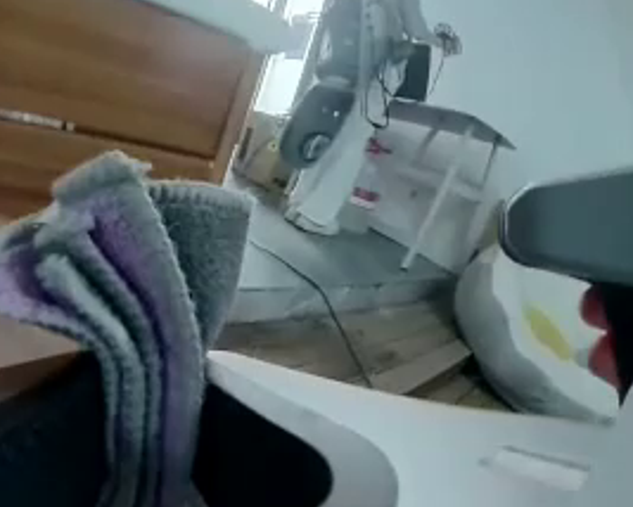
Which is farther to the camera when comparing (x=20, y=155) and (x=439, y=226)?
(x=439, y=226)

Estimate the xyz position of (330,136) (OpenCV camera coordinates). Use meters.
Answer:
(0.087, -0.536, 1.689)

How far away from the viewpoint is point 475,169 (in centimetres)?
219.9

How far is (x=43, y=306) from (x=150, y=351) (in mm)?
28

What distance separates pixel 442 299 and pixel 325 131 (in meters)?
1.099

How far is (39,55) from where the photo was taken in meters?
0.112

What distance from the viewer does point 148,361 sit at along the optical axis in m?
0.081

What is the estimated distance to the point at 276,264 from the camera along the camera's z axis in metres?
1.212

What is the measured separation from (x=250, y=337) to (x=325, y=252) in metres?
0.701

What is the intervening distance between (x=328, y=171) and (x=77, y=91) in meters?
1.634

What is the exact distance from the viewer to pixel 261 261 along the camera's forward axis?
3.846ft

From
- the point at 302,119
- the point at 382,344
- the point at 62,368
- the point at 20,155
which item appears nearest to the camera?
the point at 62,368

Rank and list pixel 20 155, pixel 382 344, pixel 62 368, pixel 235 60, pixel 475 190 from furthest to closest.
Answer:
pixel 475 190
pixel 382 344
pixel 235 60
pixel 20 155
pixel 62 368

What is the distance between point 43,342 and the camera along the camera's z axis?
0.196m

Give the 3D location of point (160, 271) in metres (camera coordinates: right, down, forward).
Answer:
(-0.036, 0.005, 0.080)

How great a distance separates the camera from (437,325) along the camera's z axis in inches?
67.08

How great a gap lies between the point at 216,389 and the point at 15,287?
0.056 m

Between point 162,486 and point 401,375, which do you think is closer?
point 162,486

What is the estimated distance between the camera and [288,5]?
3783mm

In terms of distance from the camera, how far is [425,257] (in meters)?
2.399

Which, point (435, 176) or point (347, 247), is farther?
point (435, 176)

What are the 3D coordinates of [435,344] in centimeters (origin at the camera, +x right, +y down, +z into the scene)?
(46.4, 35.0, 150.4)

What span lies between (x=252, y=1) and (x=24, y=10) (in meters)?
0.133
